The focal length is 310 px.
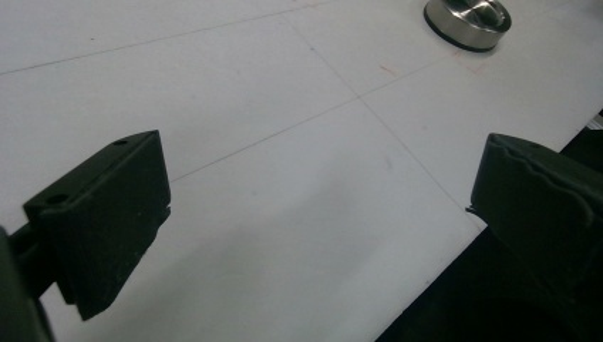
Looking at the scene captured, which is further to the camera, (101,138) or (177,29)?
(177,29)

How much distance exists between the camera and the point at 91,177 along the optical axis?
60 mm

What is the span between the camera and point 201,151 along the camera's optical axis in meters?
0.156

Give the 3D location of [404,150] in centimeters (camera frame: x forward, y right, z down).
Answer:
(18.9, 6.3, -1.3)

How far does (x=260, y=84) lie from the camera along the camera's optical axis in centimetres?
18.8

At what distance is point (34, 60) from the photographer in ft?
0.521

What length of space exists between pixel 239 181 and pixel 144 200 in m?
0.081

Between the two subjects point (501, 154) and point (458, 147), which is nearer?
point (501, 154)

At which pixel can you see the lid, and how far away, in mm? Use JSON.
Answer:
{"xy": [468, 19], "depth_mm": 255}

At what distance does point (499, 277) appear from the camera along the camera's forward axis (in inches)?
6.14

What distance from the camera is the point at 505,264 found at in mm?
160

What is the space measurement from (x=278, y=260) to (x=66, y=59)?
15.5 cm

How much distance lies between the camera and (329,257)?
14.3cm

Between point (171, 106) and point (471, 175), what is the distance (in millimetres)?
182

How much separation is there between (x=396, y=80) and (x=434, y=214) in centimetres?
10.3

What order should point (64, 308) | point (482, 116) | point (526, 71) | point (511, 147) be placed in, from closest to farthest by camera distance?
point (511, 147) < point (64, 308) < point (482, 116) < point (526, 71)

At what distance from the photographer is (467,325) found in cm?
14.0

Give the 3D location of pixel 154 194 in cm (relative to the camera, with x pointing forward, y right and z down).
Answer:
(7.6, -3.6, 0.6)
